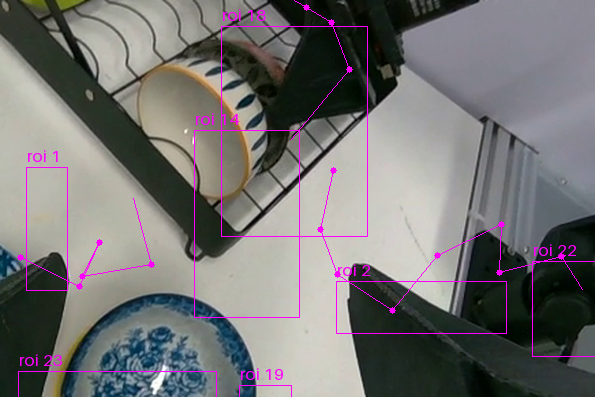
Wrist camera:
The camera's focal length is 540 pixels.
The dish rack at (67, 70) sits three hundred ninety-seven millimetres from the camera.
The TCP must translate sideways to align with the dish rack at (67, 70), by one hundred seventeen millimetres to the left.
